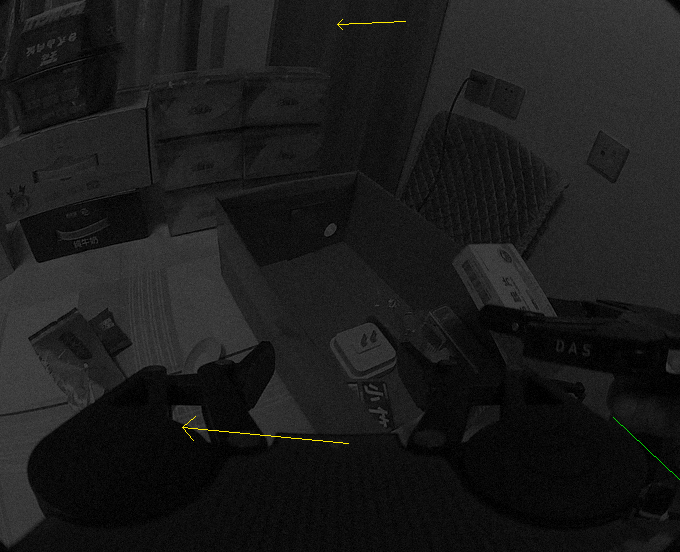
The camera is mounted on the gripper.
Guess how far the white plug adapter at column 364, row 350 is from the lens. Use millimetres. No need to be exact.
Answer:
~335 mm
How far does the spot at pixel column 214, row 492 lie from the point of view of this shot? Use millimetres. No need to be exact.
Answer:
~43 mm
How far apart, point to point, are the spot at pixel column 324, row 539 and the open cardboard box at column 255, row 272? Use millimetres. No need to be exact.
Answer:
~248 mm
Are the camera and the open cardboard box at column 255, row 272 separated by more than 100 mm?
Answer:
yes
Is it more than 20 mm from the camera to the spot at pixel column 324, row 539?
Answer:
yes
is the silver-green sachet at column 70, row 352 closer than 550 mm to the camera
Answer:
yes
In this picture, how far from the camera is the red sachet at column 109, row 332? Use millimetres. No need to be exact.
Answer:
~302 mm
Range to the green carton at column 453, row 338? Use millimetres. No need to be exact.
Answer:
~337 mm
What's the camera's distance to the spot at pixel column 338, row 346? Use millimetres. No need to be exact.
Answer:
~335 mm
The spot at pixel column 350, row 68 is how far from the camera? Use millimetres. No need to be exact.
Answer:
~656 mm
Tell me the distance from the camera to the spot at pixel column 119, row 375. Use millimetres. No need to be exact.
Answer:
~267 mm
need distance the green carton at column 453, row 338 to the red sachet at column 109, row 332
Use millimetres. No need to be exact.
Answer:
~405 mm
